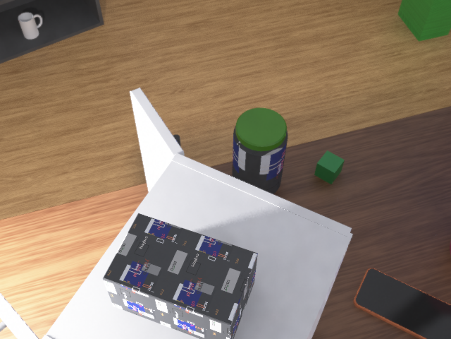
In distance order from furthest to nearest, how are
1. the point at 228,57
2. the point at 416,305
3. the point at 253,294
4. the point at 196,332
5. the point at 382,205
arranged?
the point at 228,57
the point at 382,205
the point at 416,305
the point at 253,294
the point at 196,332

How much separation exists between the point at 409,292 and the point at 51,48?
2124mm

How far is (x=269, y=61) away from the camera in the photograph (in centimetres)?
248.5

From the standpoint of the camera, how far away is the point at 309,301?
0.541m

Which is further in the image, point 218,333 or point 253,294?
point 253,294

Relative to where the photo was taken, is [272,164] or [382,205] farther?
[382,205]

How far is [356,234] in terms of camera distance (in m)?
0.906

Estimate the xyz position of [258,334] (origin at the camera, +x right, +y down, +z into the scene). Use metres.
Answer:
(0.031, 0.154, 0.522)

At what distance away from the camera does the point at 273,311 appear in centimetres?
53.5

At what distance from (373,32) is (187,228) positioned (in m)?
2.258

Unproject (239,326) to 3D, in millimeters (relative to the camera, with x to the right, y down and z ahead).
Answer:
(14, 148, 526)

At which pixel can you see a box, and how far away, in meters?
[181, 279], 0.485 meters

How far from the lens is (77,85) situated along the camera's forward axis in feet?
7.837

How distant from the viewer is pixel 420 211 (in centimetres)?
93.2

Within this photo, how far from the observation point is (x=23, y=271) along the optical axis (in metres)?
0.862

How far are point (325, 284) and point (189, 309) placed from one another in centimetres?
15.4

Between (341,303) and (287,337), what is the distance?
33.9cm

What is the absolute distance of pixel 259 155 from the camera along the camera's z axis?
839mm
